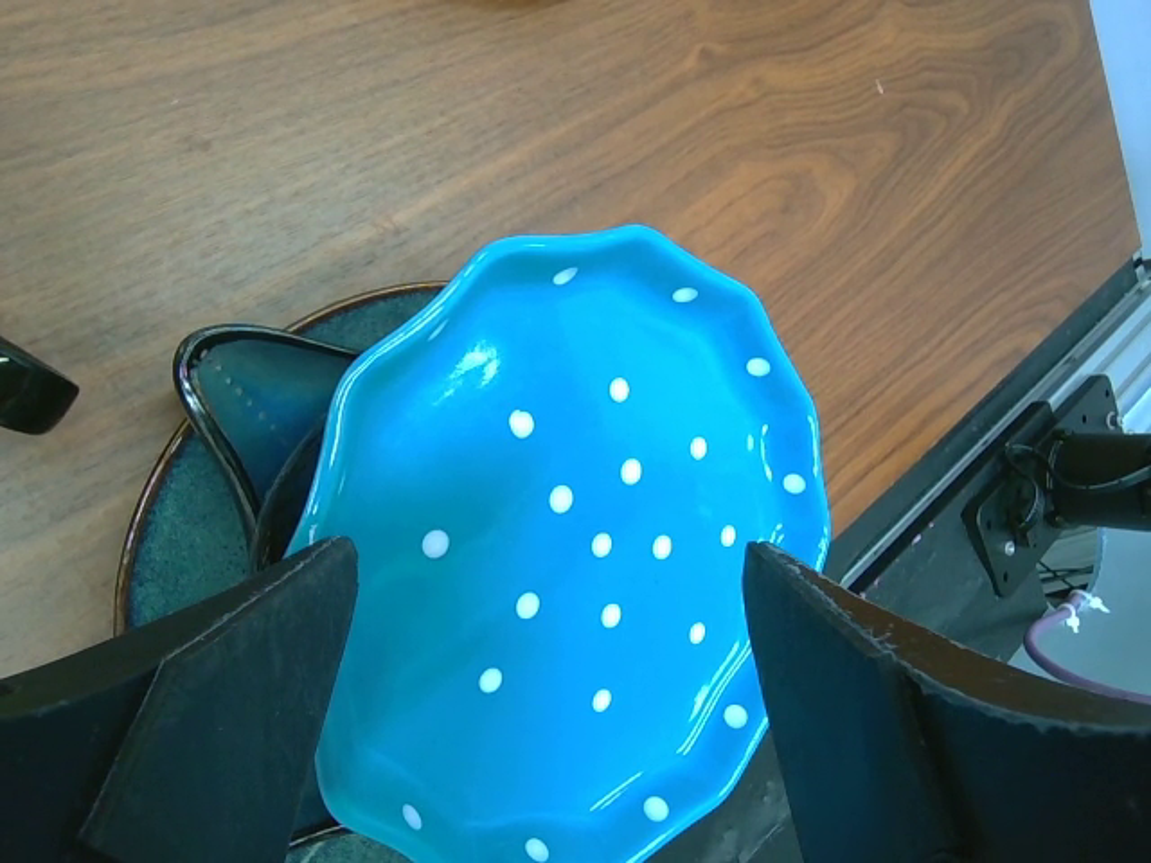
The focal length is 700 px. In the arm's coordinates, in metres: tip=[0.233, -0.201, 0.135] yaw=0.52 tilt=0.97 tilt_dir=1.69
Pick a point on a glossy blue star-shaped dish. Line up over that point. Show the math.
Glossy blue star-shaped dish: at (558, 457)
Where the gripper would land: (464, 530)
Error right in the image ≈ 0.031 m
Error up in the image ≈ 0.020 m
Image right, in the arm's axes = (cos(yaw), sin(yaw)) = (cos(0.52), sin(0.52)) = (0.868, 0.497)
Image up, in the arm's axes = (-sin(yaw), cos(yaw)) = (-0.497, 0.868)
Move = error right × image right + error up × image up = 0.031 × (0.868, 0.497) + 0.020 × (-0.497, 0.868) = (0.017, 0.033) m
Target = tip + move = (0.233, -0.201) + (0.017, 0.033) = (0.250, -0.168) m
Length of the move = √(0.017² + 0.033²) = 0.037 m
Lined up already (within 0.02 m)? 0.037 ≥ 0.02, so no
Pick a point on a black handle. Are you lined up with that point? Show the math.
Black handle: at (38, 394)
Where the gripper would land: (464, 530)
Error right in the image ≈ -0.095 m
Error up in the image ≈ 0.034 m
Image right, in the arm's axes = (cos(yaw), sin(yaw)) = (cos(0.52), sin(0.52)) = (0.868, 0.497)
Image up, in the arm's axes = (-sin(yaw), cos(yaw)) = (-0.497, 0.868)
Move = error right × image right + error up × image up = -0.095 × (0.868, 0.497) + 0.034 × (-0.497, 0.868) = (-0.099, -0.018) m
Target = tip + move = (0.233, -0.201) + (-0.099, -0.018) = (0.134, -0.219) m
Length of the move = √((-0.099)² + (-0.018)²) = 0.101 m
Lined up (within 0.02 m)? 0.101 ≥ 0.02, so no
